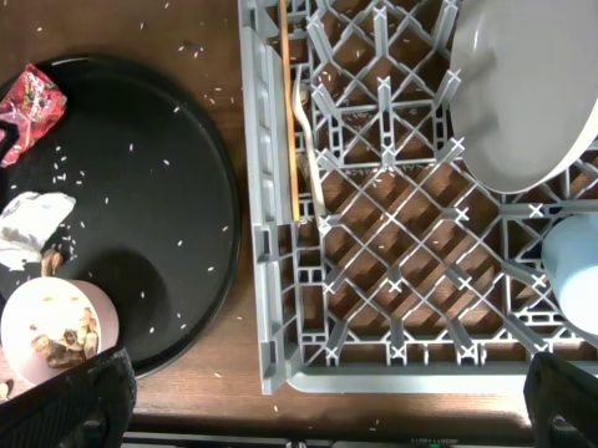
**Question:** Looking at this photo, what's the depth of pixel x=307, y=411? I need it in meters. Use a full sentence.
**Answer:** Pixel x=307, y=411 is at a depth of 0.433 meters.

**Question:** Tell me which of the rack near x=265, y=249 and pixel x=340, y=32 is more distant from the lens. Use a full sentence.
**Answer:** Between the rack near x=265, y=249 and pixel x=340, y=32, the one lying at greater depth is pixel x=340, y=32.

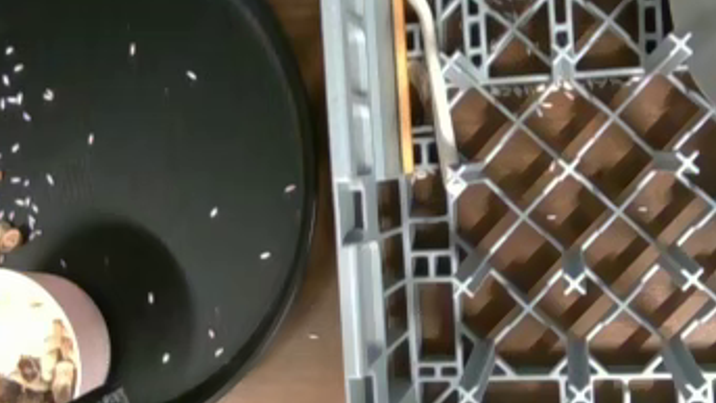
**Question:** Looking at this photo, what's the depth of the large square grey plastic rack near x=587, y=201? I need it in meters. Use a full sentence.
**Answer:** The large square grey plastic rack near x=587, y=201 is at a depth of 0.388 meters.

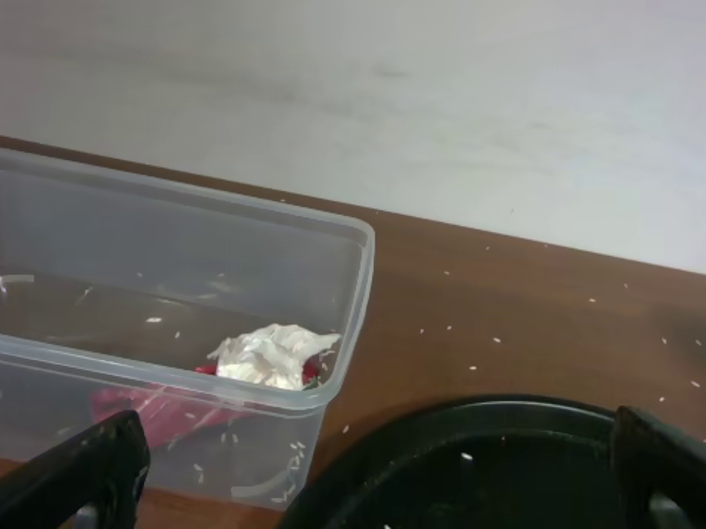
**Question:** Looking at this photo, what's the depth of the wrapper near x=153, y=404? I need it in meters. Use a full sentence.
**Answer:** The wrapper near x=153, y=404 is at a depth of 0.216 meters.

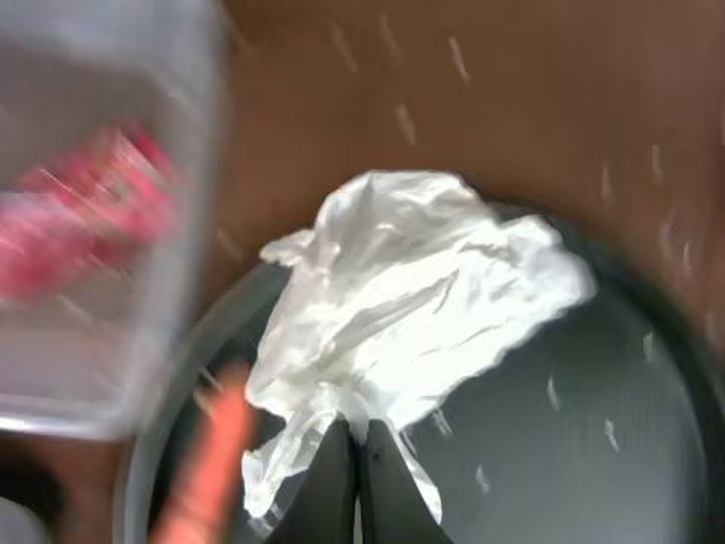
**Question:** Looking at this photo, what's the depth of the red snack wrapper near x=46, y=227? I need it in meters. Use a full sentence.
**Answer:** The red snack wrapper near x=46, y=227 is at a depth of 0.266 meters.

